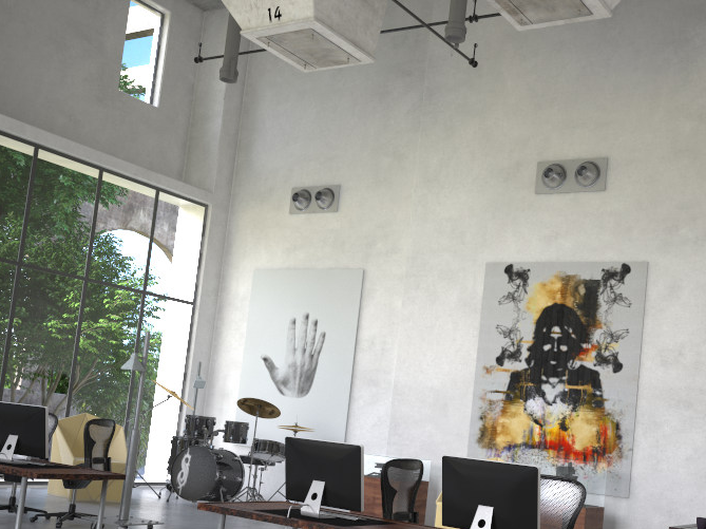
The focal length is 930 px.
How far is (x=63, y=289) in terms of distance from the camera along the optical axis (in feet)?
105

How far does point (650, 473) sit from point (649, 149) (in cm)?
419

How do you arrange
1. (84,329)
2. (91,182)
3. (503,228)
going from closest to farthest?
(503,228) < (84,329) < (91,182)

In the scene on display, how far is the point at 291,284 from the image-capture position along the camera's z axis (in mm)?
15690

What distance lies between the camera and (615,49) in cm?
1258

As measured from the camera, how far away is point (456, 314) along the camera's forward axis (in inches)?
520

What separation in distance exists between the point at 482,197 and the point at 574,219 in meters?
1.49

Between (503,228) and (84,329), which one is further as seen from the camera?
(84,329)

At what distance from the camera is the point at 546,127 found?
511 inches

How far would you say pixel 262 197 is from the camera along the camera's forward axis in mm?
16527

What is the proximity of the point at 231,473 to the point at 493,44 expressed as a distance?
288 inches

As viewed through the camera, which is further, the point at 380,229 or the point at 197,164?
the point at 197,164

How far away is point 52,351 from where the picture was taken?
31.3 metres

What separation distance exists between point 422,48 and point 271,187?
11.7 ft

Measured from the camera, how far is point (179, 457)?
13321mm

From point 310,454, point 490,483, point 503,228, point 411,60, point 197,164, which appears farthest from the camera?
point 197,164

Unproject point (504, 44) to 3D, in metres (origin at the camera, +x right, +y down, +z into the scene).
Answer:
(2.22, -3.18, 13.65)

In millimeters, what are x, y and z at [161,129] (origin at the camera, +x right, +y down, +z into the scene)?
(-3311, -2333, 16768)

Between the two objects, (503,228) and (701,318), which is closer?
(701,318)

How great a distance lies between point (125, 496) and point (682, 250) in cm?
723

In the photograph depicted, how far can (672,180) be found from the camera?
11718mm

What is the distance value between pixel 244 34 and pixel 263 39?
226 mm

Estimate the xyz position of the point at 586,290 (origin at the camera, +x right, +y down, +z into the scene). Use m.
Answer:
(3.09, 0.35, 12.08)
